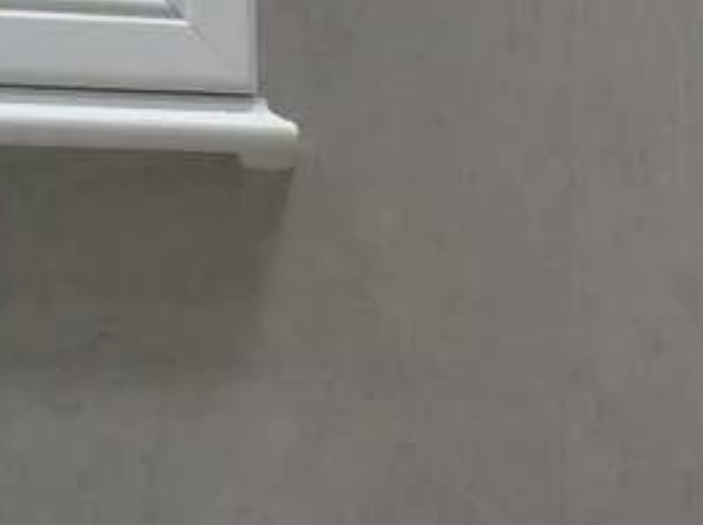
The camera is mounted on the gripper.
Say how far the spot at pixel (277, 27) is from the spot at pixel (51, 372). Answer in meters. 0.233 meters
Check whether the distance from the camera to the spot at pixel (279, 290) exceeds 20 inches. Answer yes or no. yes
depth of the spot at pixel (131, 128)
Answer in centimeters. 51.6 centimeters
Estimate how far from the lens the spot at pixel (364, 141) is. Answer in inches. 24.5 inches
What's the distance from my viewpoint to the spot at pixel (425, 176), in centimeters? 62.3 centimeters
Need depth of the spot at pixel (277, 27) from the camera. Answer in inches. 24.3 inches
